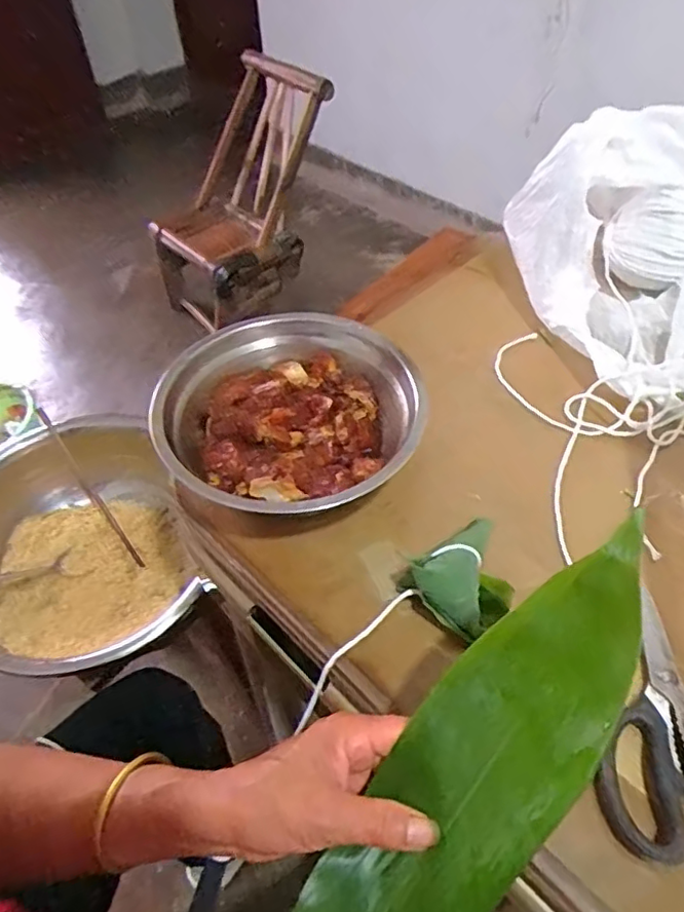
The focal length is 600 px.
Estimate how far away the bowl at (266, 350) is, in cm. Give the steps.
Edges: (148, 413), (426, 413)
Real size ≈ 22.8 cm
Size in pixels = 426 - 148 = 278 px
Depth = focal length * real size / size in pixels = 600 * 22.8 / 278 = 49.2 cm
